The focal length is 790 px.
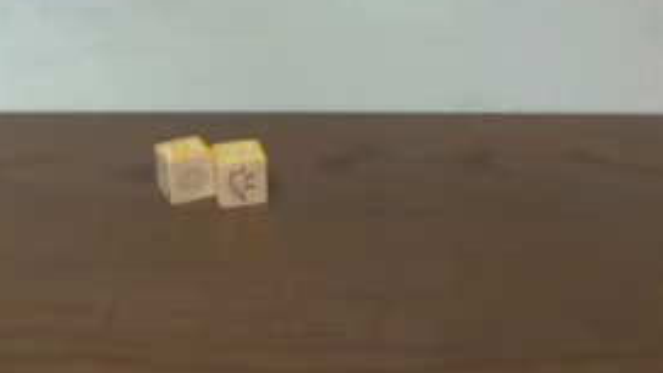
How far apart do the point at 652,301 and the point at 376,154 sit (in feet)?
0.670

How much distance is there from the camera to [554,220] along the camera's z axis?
0.479 m

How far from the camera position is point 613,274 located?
0.432 meters

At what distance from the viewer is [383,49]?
0.576 m

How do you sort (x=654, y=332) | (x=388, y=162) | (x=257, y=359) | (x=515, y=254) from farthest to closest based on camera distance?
(x=388, y=162) > (x=515, y=254) > (x=654, y=332) > (x=257, y=359)

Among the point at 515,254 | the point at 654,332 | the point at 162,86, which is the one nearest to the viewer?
the point at 654,332

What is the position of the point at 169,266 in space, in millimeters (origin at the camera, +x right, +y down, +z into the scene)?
(-89, 44, 426)

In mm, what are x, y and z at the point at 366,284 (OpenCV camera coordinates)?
(17, 51, 418)

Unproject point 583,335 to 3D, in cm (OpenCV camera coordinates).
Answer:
(11.8, 7.1, 38.8)

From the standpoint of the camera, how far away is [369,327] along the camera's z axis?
38.5cm

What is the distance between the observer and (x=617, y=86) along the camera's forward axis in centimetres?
59.0

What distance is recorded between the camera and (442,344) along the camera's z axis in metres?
0.376

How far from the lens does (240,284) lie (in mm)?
414

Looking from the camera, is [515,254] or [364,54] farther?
[364,54]

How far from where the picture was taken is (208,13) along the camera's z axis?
1.846 ft

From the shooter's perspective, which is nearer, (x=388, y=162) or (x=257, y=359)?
(x=257, y=359)

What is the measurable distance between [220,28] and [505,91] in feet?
0.688

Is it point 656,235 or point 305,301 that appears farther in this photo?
point 656,235

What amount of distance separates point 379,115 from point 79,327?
0.306 metres

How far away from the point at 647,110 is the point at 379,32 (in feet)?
0.667

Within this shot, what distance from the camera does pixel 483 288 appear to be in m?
0.417

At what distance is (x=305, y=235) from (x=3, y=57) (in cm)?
28.9

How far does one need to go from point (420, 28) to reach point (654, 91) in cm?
17.3
